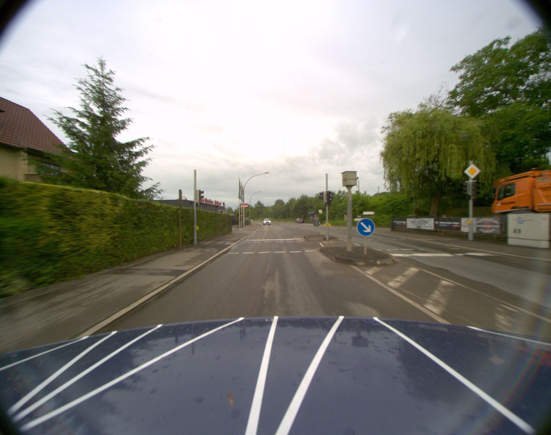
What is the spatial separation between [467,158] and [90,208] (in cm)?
2107

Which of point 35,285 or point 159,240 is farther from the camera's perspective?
point 159,240

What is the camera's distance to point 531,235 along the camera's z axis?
7.80 meters

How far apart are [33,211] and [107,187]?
7.02 m

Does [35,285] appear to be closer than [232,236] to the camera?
Yes

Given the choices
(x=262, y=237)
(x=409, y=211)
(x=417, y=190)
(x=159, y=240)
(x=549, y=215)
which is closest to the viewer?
(x=159, y=240)

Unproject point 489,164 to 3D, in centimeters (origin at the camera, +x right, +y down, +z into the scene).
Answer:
(1530, -398, 1388)

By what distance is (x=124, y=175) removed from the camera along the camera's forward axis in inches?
389

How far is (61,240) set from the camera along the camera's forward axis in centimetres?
420

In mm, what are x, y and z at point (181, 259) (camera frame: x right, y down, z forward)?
(-3808, 1599, 7721)

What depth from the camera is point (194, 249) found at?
10045 millimetres

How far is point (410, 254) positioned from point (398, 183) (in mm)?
14564

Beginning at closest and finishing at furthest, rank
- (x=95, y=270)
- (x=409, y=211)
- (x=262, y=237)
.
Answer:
1. (x=95, y=270)
2. (x=262, y=237)
3. (x=409, y=211)

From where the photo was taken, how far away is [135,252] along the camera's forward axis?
643 cm

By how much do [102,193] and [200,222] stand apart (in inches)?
188

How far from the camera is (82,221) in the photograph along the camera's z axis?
15.0 feet

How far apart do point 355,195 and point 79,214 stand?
36.9 m

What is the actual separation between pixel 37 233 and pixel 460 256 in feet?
42.7

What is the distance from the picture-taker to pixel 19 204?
3692mm

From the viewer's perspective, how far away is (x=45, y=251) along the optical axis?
391cm

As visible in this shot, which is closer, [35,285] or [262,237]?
[35,285]

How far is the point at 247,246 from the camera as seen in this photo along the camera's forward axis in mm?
11574

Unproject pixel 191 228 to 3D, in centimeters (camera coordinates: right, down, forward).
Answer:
(-474, 50, 1074)
